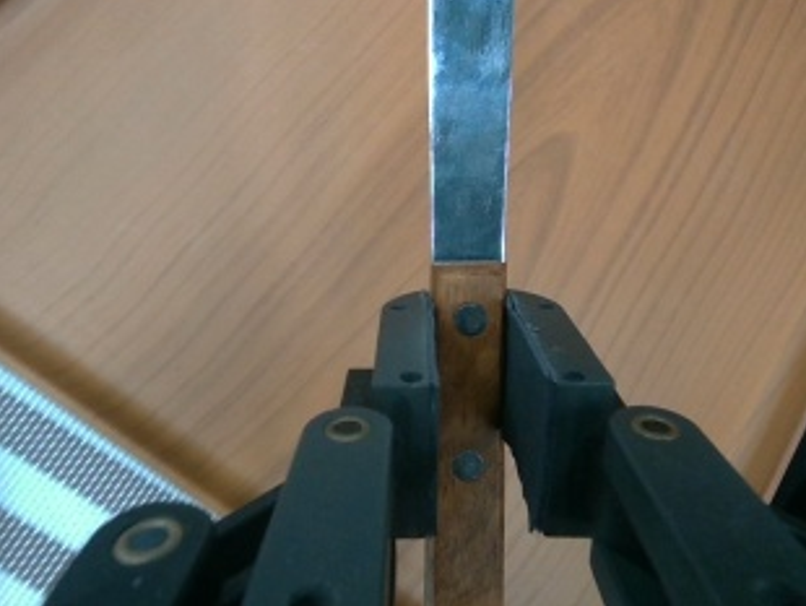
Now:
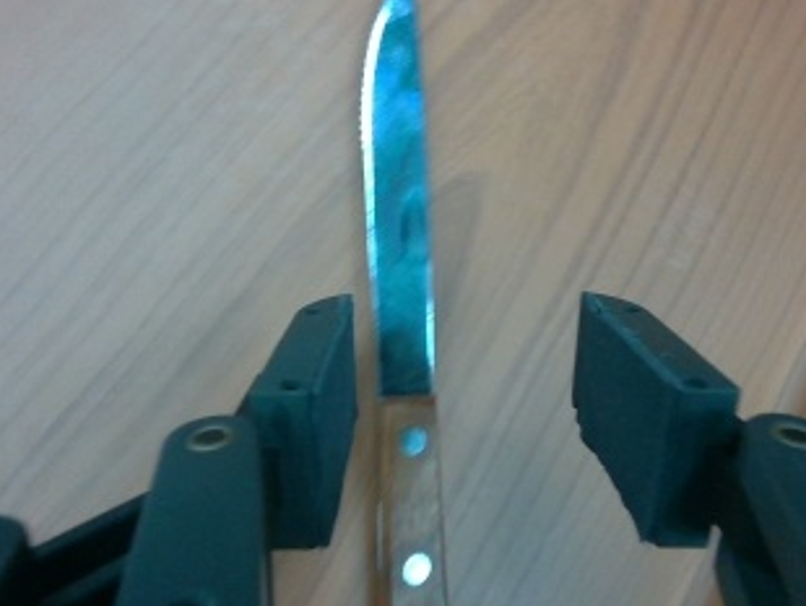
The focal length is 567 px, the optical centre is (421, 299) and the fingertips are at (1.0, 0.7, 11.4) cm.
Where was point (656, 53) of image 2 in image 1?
[706, 48]
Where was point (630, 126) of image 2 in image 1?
[685, 104]
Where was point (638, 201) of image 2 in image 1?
[690, 164]
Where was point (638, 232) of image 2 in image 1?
[690, 188]
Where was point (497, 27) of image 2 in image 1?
[584, 22]
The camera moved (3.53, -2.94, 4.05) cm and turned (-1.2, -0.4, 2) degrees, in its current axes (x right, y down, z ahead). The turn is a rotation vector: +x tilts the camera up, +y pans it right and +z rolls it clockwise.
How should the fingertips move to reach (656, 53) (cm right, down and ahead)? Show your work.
Match in image 1: (706, 48)
Lens distortion: small
With the camera's turn undone = (706, 48) rotated by (1.2, 0.4, -2) degrees = (705, 23)
Parallax in x = 705 - 656 = 49 px
Pixels from centre = 705 - 421 = 284 px
Depth = (focal length * move right - pixels from centre * move ahead) / parallax = (567 * 3.53 - 284 * 4.05) / 49 = (2001.51 - 1150.2) / 49 = 851.31 / 49 = 17.4 cm
Right of the camera = (x - centre x) * depth / focal length = (656 - 421) * 17.4 / 567 = 7.2 cm
Down from the camera = (y - centre y) * depth / focal length = (53 - 299) * 17.4 / 567 = -7.5 cm
Offset = (right, down, depth) - fingertips = (7.2, -7.5, 17.4) - (1.0, 0.7, 11.4) = (6.2, -8.2, 6.0) cm
Would closing now pinch that exact spot? no
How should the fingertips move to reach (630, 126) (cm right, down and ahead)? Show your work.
Match in image 1: (685, 104)
Lens distortion: small
With the camera's turn undone = (685, 104) rotated by (1.2, 0.4, -2) degrees = (685, 81)
Parallax in x = 685 - 630 = 55 px
Pixels from centre = 685 - 421 = 264 px
Depth = (focal length * move right - pixels from centre * move ahead) / parallax = (567 * 3.53 - 264 * 4.05) / 55 = (2001.51 - 1069.2) / 55 = 932.31 / 55 = 17.0 cm
Right of the camera = (x - centre x) * depth / focal length = (630 - 421) * 17.0 / 567 = 6.3 cm
Down from the camera = (y - centre y) * depth / focal length = (126 - 299) * 17.0 / 567 = -5.2 cm
Offset = (right, down, depth) - fingertips = (6.3, -5.2, 17.0) - (1.0, 0.7, 11.4) = (5.3, -5.9, 5.6) cm
Would closing now pinch that exact spot? no
